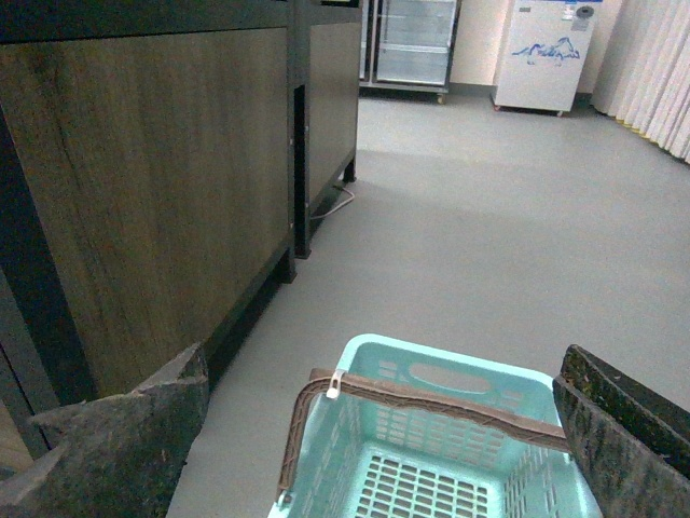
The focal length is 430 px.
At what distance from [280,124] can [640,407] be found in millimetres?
870

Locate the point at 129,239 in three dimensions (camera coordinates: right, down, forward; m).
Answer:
(-0.234, -0.028, 0.468)

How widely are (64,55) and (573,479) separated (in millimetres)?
599

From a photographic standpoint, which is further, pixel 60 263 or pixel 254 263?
pixel 254 263

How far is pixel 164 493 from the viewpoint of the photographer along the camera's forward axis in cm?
8.1

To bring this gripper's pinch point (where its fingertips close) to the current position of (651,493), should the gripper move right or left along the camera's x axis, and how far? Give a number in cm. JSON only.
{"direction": "right", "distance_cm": 4.5}

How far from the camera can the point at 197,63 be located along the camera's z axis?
54.9 cm

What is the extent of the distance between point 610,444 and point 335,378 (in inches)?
12.24

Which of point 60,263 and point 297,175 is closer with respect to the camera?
point 60,263

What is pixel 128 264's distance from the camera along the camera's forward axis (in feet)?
1.55

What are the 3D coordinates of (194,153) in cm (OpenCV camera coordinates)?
(-20.1, -14.8, 57.4)

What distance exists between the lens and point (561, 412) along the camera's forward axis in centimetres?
10.1

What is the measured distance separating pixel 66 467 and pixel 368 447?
64.6cm

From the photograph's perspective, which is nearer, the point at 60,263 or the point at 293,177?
the point at 60,263

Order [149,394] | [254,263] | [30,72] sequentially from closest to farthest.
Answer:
[149,394] < [30,72] < [254,263]

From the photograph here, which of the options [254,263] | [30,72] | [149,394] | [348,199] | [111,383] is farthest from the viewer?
[348,199]

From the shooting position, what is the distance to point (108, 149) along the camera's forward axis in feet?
1.37

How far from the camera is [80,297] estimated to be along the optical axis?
40.9cm

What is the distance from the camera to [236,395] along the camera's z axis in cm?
73.6

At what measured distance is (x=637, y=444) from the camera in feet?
0.25

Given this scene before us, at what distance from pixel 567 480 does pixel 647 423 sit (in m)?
0.43

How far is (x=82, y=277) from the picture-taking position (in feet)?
1.34

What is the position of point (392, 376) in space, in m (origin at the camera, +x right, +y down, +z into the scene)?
(0.068, 0.157, 0.607)

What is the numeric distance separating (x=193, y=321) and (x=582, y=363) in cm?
61.3

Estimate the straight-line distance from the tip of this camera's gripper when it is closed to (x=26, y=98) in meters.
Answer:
0.37

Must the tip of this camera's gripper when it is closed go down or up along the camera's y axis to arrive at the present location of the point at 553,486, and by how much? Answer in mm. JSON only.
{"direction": "down", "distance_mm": 215}

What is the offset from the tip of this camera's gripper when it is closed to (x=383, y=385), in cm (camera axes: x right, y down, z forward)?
(2.5, 8.3, 27.1)
